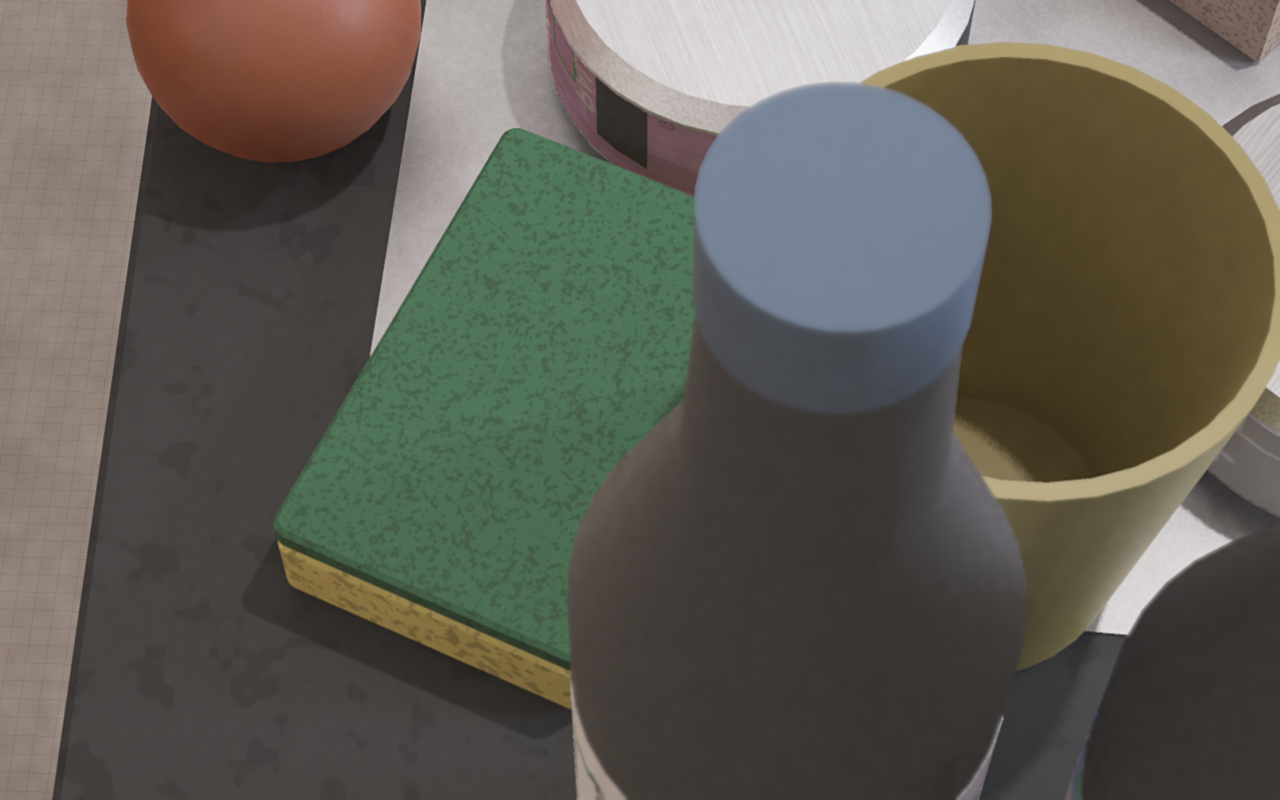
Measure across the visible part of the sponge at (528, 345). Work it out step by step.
Real span ≈ 9.8 cm
Edges: (413, 638), (602, 160)
Span in the image = √((602 − 413)² + (638 − 160)²) = 514 px
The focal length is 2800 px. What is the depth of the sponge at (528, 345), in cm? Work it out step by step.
Depth = focal length × real span ÷ span in the image = 2800 × 9.8 ÷ 514 = 53.4 cm
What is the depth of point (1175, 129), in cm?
45.4
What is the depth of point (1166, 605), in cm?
35.5
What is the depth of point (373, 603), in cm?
50.2
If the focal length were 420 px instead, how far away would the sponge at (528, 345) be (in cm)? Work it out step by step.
Depth = focal length × real span ÷ span in the image = 420 × 9.8 ÷ 514 = 8.0 cm
